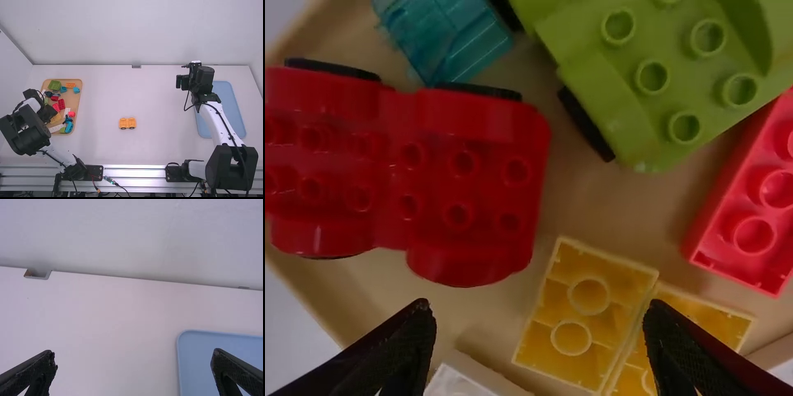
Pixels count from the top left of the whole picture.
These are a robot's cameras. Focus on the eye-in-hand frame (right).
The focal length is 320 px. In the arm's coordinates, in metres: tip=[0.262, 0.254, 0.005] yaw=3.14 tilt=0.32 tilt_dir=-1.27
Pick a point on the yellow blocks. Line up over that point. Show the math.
Yellow blocks: at (582, 317)
Going straight down, the gripper lands at: (541, 299)
Error right in the image ≈ 0.014 m
Error up in the image ≈ -0.005 m
Image right, in the arm's axes = (cos(yaw), sin(yaw)) = (cos(3.14), sin(3.14)) = (-1.000, 0.002)
Image up, in the arm's axes = (-sin(yaw), cos(yaw)) = (-0.002, -1.000)
Move = error right * image right + error up * image up = 0.014 * (-1.000, 0.002) + (-0.005) * (-0.002, -1.000) = (-0.014, 0.005) m
Target = tip + move = (0.262, 0.254) + (-0.014, 0.005) = (0.248, 0.259) m
Distance to move = sqrt((-0.014)^2 + 0.005^2) = 0.015 m
Already lined up (within 0.02 m)? 0.015 < 0.02, so yes
